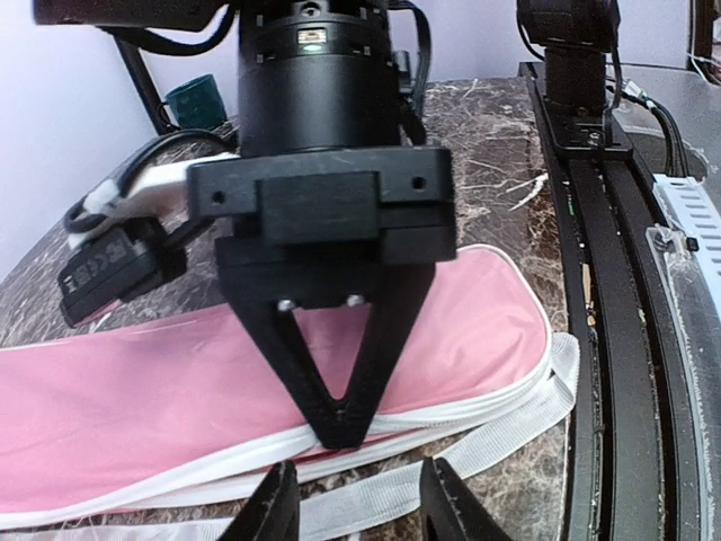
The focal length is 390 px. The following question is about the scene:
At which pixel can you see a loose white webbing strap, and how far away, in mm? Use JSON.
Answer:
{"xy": [497, 422], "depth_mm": 144}

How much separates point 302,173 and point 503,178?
23.2 centimetres

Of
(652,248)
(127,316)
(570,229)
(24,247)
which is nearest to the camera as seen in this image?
(652,248)

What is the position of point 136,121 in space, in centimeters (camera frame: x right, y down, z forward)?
(-46.0, -32.4, 70.2)

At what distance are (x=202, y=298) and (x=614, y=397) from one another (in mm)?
254

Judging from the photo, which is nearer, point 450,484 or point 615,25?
point 450,484

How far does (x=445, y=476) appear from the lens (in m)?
0.08

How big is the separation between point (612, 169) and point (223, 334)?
0.30 metres

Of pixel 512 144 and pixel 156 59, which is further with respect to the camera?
pixel 156 59

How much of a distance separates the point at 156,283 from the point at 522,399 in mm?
150

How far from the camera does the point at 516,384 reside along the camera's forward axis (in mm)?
143

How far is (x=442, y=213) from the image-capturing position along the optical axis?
90mm

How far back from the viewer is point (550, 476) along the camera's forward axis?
0.12 meters

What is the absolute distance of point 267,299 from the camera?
0.11 metres

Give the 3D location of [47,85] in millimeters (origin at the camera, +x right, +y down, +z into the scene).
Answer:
(-550, -339, 494)

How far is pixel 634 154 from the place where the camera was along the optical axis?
25.1cm

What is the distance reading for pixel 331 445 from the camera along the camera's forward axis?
13.6 centimetres

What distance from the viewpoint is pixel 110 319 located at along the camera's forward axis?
0.27 metres
